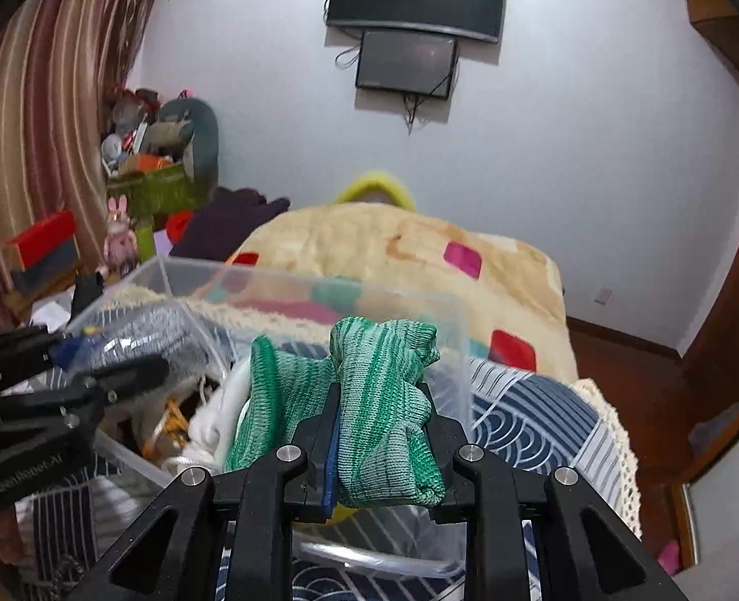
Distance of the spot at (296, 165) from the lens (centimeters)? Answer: 141.3
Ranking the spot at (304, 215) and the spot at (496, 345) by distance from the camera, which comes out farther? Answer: spot at (304, 215)
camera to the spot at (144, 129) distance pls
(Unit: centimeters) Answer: 117.7
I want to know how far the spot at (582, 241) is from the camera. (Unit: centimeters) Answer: 125.0
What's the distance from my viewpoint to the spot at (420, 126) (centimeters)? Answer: 119.9
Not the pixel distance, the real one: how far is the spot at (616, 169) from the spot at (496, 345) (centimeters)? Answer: 128.6
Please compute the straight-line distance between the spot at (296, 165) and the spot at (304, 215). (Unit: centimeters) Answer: 86.4
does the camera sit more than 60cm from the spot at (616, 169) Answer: yes
